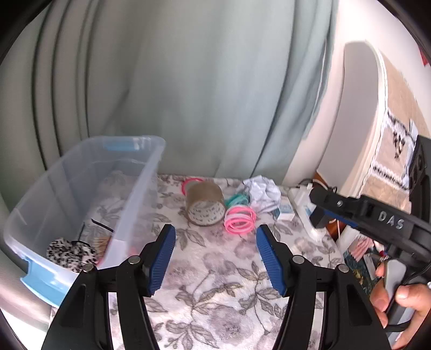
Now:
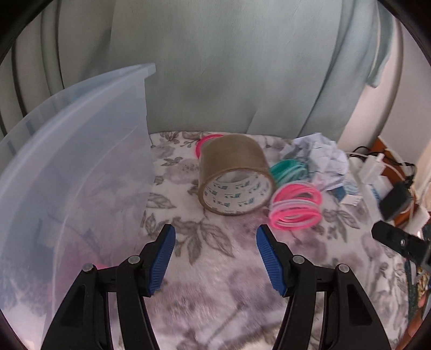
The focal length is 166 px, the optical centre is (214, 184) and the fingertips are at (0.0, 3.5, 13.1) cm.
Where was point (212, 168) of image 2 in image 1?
[193, 199]
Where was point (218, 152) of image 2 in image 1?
[196, 191]
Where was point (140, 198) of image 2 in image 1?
[149, 216]
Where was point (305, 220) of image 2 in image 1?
[245, 228]
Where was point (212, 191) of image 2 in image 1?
[192, 213]
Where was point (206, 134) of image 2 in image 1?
[188, 177]
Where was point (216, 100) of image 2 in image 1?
[195, 155]
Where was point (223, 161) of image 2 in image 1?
[199, 196]
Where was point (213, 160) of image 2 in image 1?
[193, 195]
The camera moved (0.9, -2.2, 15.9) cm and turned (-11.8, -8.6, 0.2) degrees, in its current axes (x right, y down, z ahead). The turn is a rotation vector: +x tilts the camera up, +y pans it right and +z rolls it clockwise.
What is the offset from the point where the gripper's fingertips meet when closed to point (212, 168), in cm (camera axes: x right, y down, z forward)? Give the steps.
In image 1: (193, 199)
Lens distortion: small
With the camera's turn undone = (193, 199) rotated by (11.8, 8.6, -0.2) degrees = (218, 165)
Disparity in x = 218 - 212 = 6 px, too small to triangulate
Depth by eye ~ 15.6 cm
Right of the camera = (x - centre x) * depth / focal length = (212 - 214) * 15.6 / 166 = -0.2 cm
Down from the camera = (y - centre y) * depth / focal length = (168 - 184) * 15.6 / 166 = -1.5 cm
From the fingertips = (right, down, depth) - fingertips = (-0.2, -1.5, 15.6) - (0.0, 3.5, 13.1) = (-0.2, -5.0, 2.5) cm
Would closing now pinch that exact spot? no
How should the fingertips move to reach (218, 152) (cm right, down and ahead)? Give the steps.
In image 1: (196, 191)
Lens distortion: small
With the camera's turn undone = (196, 191) rotated by (11.8, 8.6, -0.2) degrees = (221, 157)
Disparity in y = 157 - 152 = 5 px, too small to triangulate
Depth by eye ~ 16.4 cm
Right of the camera = (x - centre x) * depth / focal length = (218 - 214) * 16.4 / 166 = 0.4 cm
Down from the camera = (y - centre y) * depth / focal length = (152 - 184) * 16.4 / 166 = -3.2 cm
From the fingertips = (right, down, depth) - fingertips = (0.4, -3.2, 16.4) - (0.0, 3.5, 13.1) = (0.4, -6.7, 3.3) cm
Would closing now pinch that exact spot? no
